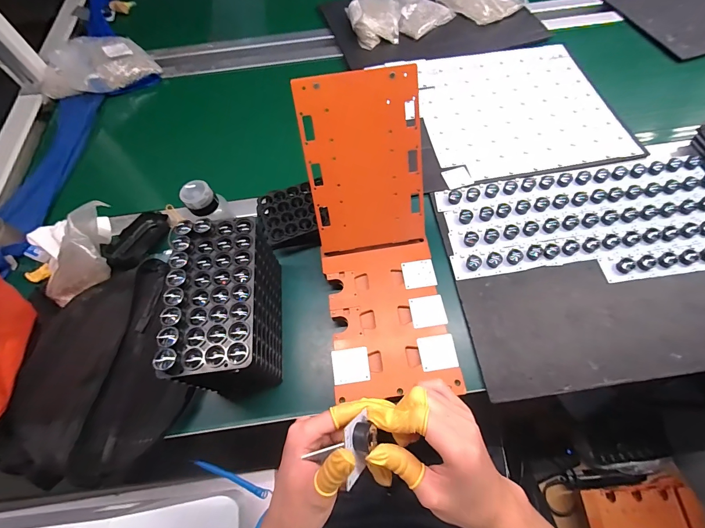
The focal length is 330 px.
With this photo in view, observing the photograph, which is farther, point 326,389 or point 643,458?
point 643,458

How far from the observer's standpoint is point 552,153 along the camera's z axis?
0.611m

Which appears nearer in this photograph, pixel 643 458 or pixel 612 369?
pixel 612 369

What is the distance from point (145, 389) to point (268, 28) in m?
0.983

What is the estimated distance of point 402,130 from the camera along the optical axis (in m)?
0.443

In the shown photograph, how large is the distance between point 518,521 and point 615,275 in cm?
40.9

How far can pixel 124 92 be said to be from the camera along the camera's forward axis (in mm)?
792

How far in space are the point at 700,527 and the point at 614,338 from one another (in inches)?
27.85

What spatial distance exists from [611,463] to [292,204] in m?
0.997

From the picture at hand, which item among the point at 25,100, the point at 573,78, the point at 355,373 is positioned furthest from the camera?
the point at 25,100

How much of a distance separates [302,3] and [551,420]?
1.380 m

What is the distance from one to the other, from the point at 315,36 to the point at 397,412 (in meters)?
0.914

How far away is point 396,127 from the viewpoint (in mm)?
442

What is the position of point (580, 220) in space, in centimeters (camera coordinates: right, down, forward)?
(38.4, -7.2, 53.6)

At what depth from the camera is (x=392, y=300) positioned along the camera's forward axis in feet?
1.560

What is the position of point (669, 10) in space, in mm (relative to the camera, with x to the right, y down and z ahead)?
(758, -602, 770)

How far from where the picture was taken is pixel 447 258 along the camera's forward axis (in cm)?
53.1

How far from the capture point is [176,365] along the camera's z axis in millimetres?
343

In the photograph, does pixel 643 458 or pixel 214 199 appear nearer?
pixel 214 199

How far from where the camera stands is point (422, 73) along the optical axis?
2.357ft

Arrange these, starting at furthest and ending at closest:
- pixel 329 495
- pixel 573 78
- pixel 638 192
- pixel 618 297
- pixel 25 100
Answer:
pixel 25 100 > pixel 573 78 > pixel 638 192 > pixel 618 297 > pixel 329 495

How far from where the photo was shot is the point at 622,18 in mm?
783

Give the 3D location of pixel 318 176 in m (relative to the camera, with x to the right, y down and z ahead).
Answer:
(-0.046, -0.121, 0.461)
